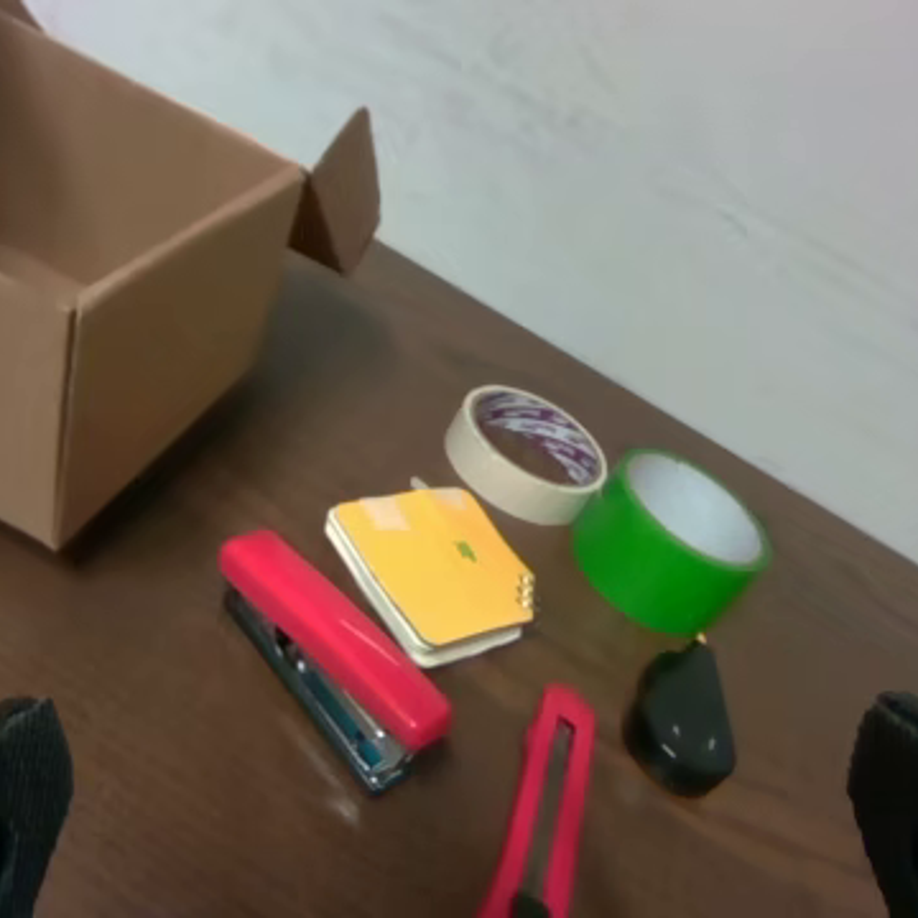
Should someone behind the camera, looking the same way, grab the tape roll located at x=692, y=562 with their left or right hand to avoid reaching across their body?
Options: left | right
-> right
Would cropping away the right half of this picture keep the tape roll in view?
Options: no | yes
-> no
